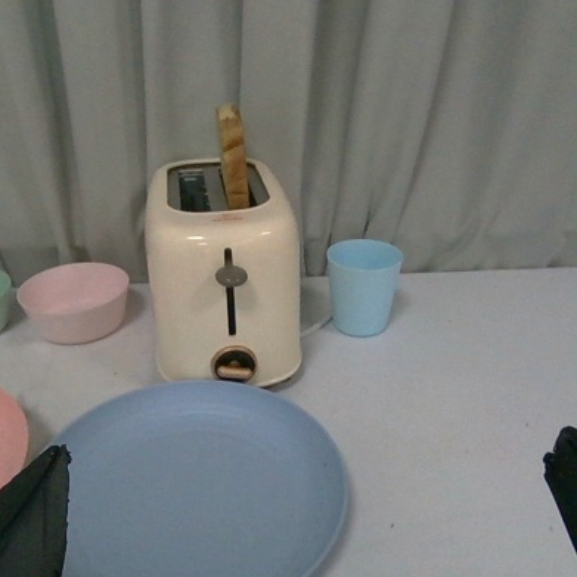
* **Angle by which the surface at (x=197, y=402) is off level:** 49°
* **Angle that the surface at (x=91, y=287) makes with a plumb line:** 26°
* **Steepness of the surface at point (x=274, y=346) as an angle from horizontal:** 87°
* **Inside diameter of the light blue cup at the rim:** 73 millimeters
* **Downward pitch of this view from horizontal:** 28°
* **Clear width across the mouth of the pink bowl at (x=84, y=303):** 102 millimeters
